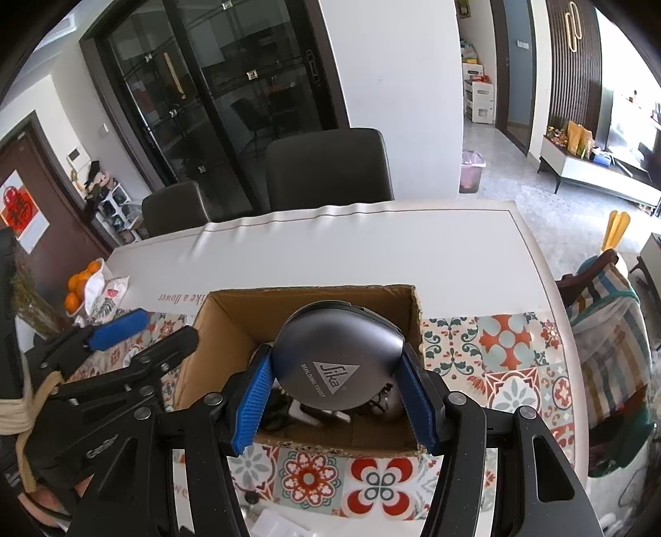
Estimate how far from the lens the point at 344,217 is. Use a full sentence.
Along the camera's viewing axis, the point at 344,217 is 21.4 inches out.
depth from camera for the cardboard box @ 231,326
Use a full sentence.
Relative to the camera, the cardboard box @ 231,326 sits at a depth of 12.5 inches.
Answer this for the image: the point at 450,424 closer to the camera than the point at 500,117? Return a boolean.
True
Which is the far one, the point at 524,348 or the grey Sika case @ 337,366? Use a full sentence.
Between the point at 524,348 and the grey Sika case @ 337,366, the greater distance from the camera belongs to the point at 524,348.
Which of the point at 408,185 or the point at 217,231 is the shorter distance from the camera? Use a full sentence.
Of the point at 408,185 and the point at 217,231, the camera is closer to the point at 217,231.
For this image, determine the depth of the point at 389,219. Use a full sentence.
From where the picture was taken, the point at 389,219 is about 20.1 inches away.
